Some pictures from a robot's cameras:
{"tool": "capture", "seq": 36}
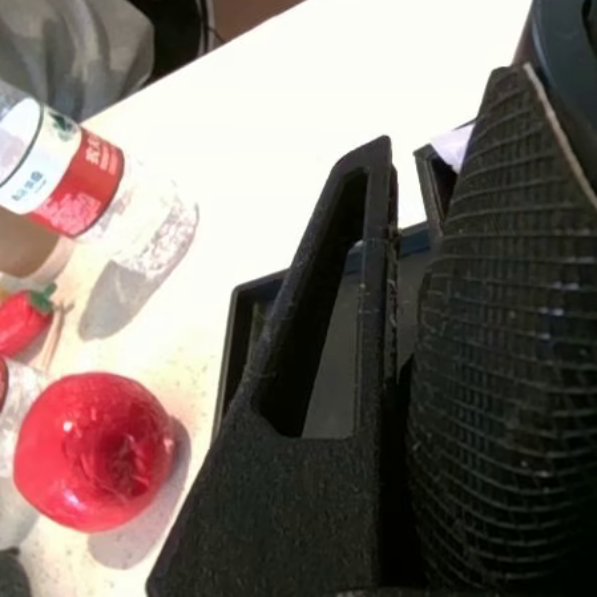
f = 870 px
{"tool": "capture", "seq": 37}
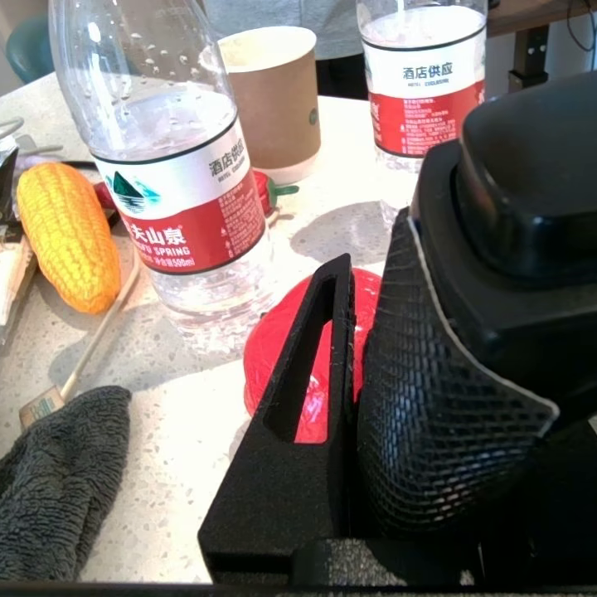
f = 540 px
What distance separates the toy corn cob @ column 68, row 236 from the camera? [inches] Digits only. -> 12.6
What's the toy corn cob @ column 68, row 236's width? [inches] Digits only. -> 1.8
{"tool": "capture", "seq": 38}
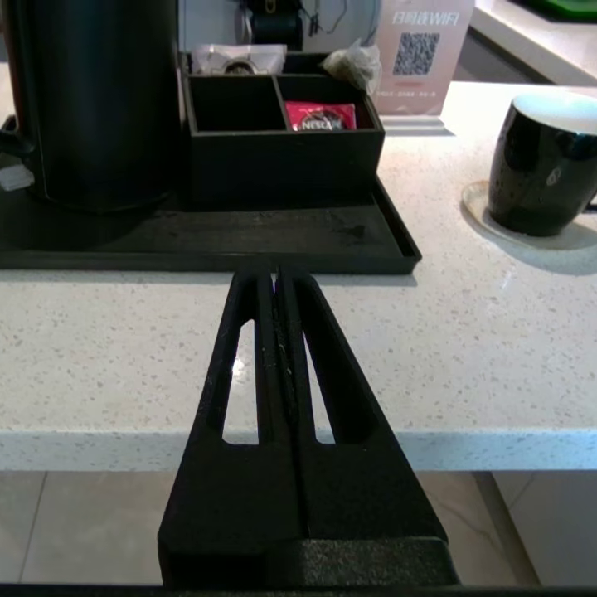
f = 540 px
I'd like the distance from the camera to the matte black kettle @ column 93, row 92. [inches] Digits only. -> 15.2
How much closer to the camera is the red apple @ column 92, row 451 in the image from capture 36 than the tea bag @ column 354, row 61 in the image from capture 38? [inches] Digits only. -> 2.6
